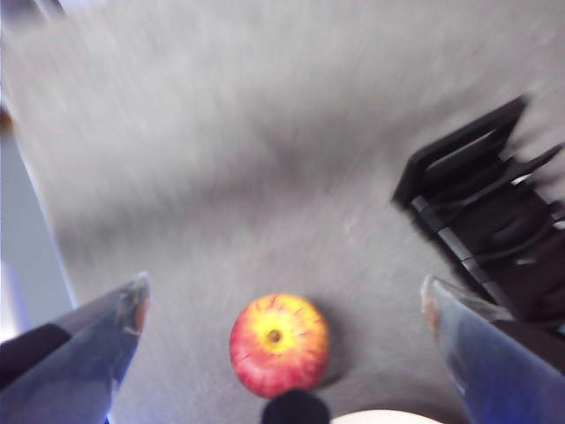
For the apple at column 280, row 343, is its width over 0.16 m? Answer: no
